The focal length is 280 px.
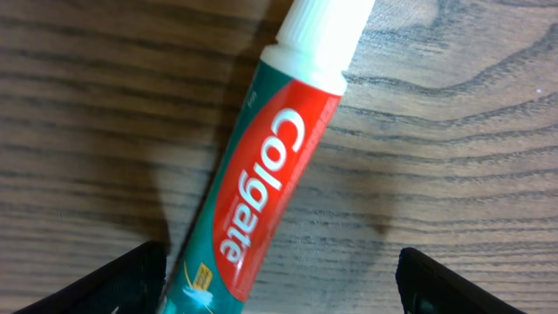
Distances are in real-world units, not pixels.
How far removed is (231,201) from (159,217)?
36 millimetres

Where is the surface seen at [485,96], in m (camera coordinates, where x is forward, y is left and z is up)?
(0.089, -0.065, 0.020)

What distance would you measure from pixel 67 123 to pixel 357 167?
3.56 inches

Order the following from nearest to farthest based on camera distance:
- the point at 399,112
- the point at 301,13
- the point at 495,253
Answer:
1. the point at 301,13
2. the point at 399,112
3. the point at 495,253

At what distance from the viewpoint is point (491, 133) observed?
0.309ft

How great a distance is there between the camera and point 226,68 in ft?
0.26

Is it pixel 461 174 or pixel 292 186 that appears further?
pixel 461 174

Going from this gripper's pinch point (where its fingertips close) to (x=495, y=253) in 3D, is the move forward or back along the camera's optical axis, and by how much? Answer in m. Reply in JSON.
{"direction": "forward", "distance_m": 0.020}

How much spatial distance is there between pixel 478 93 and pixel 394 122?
28 millimetres

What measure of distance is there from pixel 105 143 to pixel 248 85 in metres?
0.05

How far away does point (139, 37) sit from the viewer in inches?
2.95

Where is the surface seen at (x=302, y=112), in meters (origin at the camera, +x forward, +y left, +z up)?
(0.067, -0.005, 0.011)

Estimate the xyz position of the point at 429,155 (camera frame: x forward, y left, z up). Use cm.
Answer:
(9.6, -5.1, 0.1)

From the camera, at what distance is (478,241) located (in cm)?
11.2

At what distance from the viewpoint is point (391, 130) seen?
91mm

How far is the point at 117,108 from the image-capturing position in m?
0.08

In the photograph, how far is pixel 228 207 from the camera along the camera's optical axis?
0.08 metres

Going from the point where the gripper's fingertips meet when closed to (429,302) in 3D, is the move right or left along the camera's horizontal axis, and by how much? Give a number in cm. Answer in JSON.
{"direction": "right", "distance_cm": 4.2}

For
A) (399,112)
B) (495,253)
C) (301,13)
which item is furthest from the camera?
(495,253)

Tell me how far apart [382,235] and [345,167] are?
0.03 metres

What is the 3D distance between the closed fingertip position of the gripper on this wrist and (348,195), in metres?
0.03

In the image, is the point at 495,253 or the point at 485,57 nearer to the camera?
the point at 485,57

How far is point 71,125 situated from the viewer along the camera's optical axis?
8.3cm

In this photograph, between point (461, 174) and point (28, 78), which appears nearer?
point (28, 78)

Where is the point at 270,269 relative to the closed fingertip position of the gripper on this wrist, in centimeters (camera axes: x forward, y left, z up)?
(1.5, 0.3, -1.0)

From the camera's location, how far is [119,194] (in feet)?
0.30

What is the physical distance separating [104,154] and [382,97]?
8.7 cm
